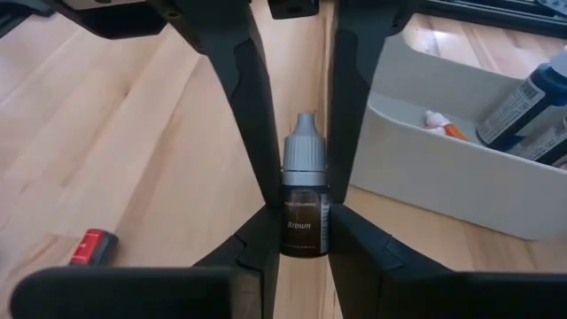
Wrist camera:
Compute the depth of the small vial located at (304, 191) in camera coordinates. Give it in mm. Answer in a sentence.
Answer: The small vial located at (304, 191) sits about 93 millimeters away.
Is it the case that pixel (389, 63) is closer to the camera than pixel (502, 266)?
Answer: No
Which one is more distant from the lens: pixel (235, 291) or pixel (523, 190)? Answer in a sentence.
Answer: That would be pixel (523, 190).
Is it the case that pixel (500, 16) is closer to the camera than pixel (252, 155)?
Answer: No
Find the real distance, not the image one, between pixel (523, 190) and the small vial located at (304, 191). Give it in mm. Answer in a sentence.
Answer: I'd say 166 millimeters.
